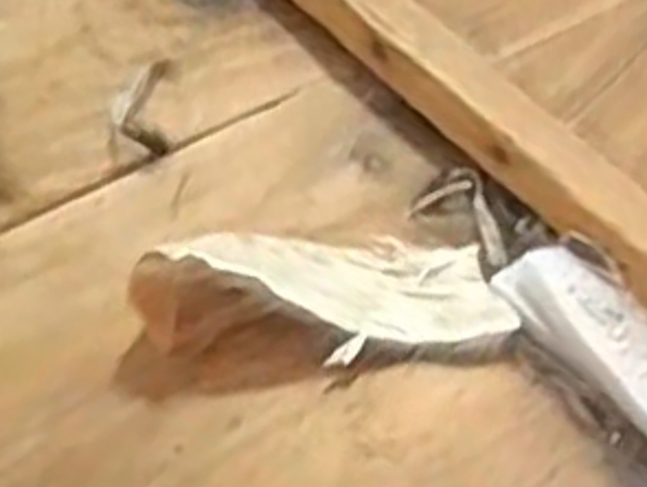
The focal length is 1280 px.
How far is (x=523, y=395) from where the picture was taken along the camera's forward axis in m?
0.490

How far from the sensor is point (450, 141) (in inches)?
22.28

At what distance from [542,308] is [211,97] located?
7.49 inches

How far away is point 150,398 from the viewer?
481mm

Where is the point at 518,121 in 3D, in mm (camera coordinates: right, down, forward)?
(81, -50, 531)

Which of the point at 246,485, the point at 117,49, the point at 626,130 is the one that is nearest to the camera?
the point at 246,485

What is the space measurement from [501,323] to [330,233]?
8.5cm

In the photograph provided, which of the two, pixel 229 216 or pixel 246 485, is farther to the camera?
pixel 229 216

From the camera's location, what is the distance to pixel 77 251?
52.6 cm

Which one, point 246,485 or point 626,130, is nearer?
point 246,485

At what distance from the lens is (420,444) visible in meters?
0.476

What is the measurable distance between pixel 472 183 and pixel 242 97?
0.386ft

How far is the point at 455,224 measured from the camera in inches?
21.29

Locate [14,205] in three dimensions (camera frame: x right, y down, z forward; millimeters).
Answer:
(-132, -16, 542)

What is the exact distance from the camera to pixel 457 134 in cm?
55.4

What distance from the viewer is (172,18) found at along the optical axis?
0.619 metres

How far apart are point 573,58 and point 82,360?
9.88 inches

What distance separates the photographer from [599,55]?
1.859 ft

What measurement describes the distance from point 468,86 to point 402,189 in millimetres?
52

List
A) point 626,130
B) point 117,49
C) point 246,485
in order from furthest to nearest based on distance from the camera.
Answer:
point 117,49
point 626,130
point 246,485

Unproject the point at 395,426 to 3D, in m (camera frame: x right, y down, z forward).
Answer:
(0.027, 0.068, 0.480)

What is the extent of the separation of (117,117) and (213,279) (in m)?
0.131

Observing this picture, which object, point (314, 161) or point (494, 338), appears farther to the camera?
point (314, 161)
